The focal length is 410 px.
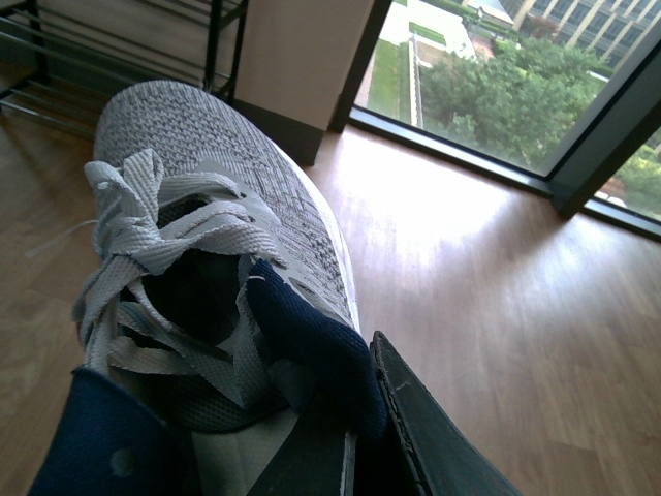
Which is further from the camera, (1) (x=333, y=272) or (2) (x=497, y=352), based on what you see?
(2) (x=497, y=352)

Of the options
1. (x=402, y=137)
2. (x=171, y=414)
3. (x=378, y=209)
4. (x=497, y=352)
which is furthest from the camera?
(x=402, y=137)

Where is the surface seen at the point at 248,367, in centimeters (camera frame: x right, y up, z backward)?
(-2.1, -2.9, -10.4)

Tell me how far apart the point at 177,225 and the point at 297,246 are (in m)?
0.037

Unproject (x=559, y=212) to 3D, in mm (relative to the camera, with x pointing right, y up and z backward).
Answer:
(836, 148, -1495)

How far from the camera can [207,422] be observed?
0.354 feet

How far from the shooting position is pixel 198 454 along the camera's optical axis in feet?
0.348

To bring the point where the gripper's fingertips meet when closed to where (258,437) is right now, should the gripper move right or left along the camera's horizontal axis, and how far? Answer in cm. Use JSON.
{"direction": "left", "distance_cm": 2.6}

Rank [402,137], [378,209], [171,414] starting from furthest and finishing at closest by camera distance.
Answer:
1. [402,137]
2. [378,209]
3. [171,414]

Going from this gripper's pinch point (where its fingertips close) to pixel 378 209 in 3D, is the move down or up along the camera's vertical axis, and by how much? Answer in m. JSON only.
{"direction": "up", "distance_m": 0.144}

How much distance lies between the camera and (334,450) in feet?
0.202

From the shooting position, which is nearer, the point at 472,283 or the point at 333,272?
the point at 333,272

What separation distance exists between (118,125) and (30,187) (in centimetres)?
82.3

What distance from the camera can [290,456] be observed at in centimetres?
6.1

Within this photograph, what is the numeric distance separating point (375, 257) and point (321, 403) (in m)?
0.923

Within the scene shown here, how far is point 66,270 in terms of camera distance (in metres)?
0.719

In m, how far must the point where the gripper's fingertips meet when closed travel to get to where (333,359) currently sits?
0.029

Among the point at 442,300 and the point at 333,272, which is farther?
the point at 442,300

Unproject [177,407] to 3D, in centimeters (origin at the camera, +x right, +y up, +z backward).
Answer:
(-4.1, -4.1, -11.0)

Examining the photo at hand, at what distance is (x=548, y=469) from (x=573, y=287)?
653 millimetres

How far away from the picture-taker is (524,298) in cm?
108.5

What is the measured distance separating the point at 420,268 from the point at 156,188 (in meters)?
0.944

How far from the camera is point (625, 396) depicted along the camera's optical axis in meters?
0.944

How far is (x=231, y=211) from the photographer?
0.380ft

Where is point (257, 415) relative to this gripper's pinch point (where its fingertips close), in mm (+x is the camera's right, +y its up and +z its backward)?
(-27, -20, -6)

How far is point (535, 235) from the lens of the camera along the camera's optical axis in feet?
4.516

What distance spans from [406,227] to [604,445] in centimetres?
64.9
